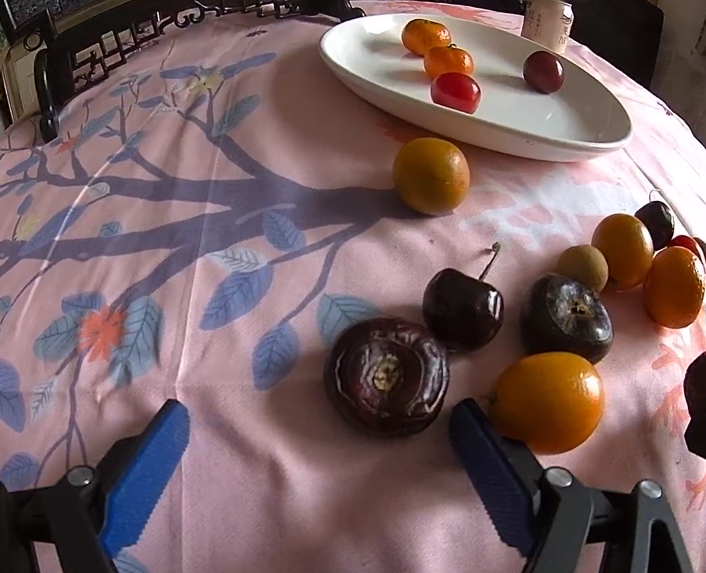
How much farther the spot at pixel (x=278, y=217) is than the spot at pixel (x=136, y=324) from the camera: 3.4 cm.
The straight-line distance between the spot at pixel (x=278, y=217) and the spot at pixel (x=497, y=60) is 30.0 cm.
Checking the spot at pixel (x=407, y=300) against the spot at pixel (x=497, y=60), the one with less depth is the spot at pixel (x=407, y=300).
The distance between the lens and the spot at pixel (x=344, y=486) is 10.3 cm.
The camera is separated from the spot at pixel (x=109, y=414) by 10.8 cm.
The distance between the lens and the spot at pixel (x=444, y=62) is 22.9 cm.
